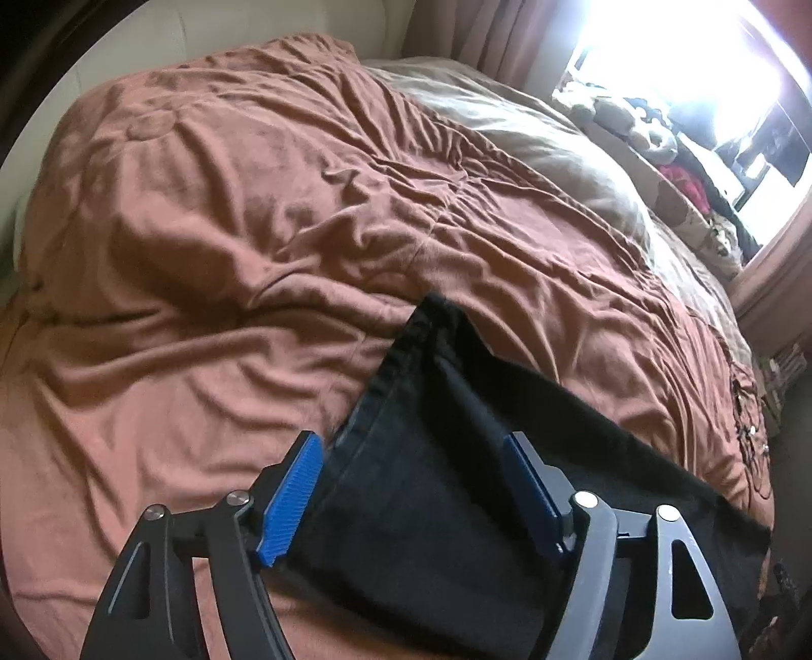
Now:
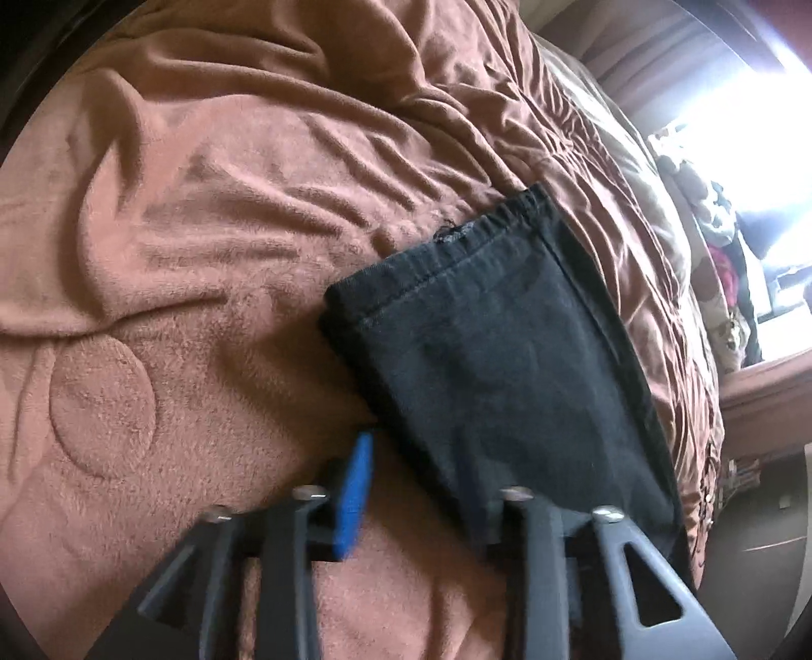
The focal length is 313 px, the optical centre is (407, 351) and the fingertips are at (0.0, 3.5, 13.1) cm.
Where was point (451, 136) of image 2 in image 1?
[308, 310]
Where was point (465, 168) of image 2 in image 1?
[332, 337]
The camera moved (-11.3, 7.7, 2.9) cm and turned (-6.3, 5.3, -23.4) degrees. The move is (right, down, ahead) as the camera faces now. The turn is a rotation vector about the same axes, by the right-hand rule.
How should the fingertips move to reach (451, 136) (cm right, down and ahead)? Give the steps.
Match in image 1: (308, 310)
Lens distortion: too large to triangulate
Depth by eye ~ 20.4 cm
Right of the camera ~ 3.6 cm
Down from the camera ~ -17.1 cm
Offset = (right, down, depth) - fingertips = (3.6, -17.1, 20.4) - (0.0, 3.5, 13.1) = (3.6, -20.6, 7.3) cm
Between the fingers? no
